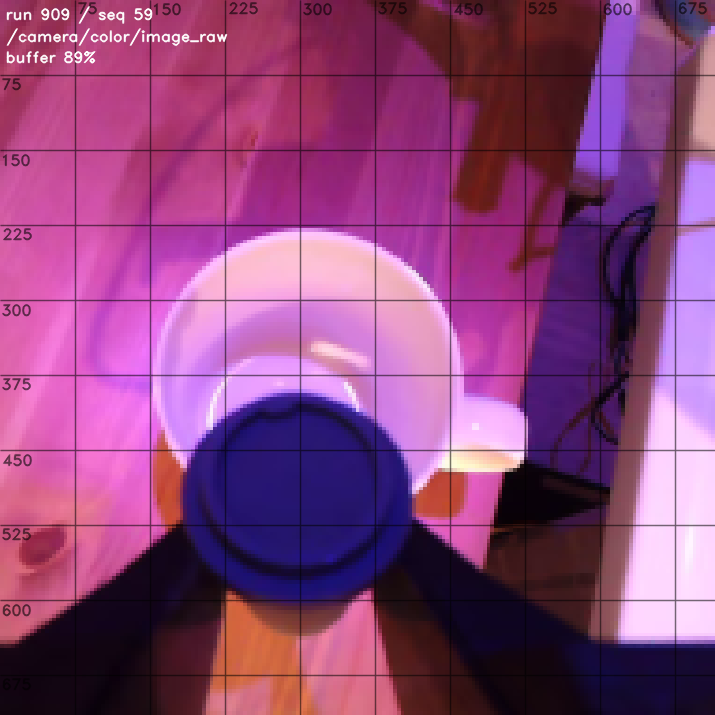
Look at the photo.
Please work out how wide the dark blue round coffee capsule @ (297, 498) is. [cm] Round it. 3
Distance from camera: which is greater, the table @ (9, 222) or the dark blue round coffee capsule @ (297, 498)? table
